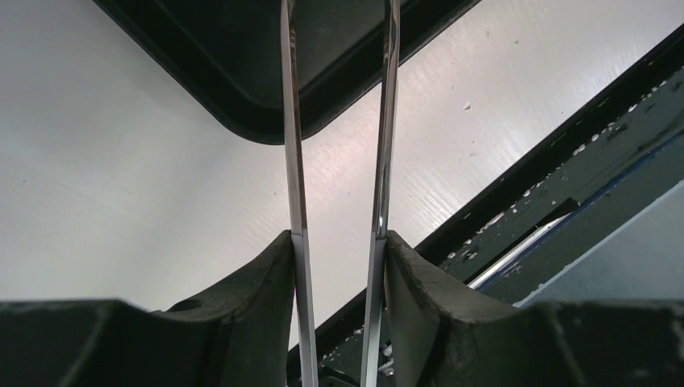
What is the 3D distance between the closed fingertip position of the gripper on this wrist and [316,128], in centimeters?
7.1

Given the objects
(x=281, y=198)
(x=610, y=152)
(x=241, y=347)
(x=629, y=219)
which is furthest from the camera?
(x=629, y=219)

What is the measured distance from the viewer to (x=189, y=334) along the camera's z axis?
47 mm

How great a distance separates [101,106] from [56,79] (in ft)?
0.071

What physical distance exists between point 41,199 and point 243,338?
210 millimetres

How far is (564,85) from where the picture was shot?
246 mm

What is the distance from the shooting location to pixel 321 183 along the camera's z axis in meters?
0.239

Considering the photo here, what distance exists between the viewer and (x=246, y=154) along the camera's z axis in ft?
0.712

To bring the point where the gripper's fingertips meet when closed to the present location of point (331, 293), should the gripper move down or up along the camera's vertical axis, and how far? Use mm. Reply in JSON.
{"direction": "down", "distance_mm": 66}

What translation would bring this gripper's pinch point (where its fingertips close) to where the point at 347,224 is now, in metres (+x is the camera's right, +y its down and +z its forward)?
(0.004, 0.005, 0.113)

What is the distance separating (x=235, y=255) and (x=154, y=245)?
54mm

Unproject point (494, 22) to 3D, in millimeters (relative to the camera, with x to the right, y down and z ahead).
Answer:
(93, -106, 211)

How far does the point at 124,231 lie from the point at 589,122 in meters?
0.349

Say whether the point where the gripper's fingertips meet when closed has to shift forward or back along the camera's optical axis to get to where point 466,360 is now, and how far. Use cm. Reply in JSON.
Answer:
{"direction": "back", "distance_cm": 9.6}

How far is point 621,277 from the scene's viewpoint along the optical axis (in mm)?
384

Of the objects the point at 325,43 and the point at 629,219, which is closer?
the point at 325,43

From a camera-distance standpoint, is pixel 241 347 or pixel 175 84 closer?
pixel 241 347

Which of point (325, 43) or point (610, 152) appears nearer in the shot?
point (325, 43)

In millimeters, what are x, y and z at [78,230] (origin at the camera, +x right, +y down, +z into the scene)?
(-166, 23, 215)

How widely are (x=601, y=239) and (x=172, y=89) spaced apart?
392 mm

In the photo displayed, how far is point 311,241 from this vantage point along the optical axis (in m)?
0.262

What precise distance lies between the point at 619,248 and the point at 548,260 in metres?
0.090

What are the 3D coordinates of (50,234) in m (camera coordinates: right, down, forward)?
(-0.181, 0.024, 0.212)

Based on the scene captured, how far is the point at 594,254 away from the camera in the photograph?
349mm

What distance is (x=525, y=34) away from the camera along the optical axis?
0.220 meters

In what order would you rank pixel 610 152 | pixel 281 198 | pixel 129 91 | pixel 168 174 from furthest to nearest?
pixel 610 152 → pixel 281 198 → pixel 168 174 → pixel 129 91

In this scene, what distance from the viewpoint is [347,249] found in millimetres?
275
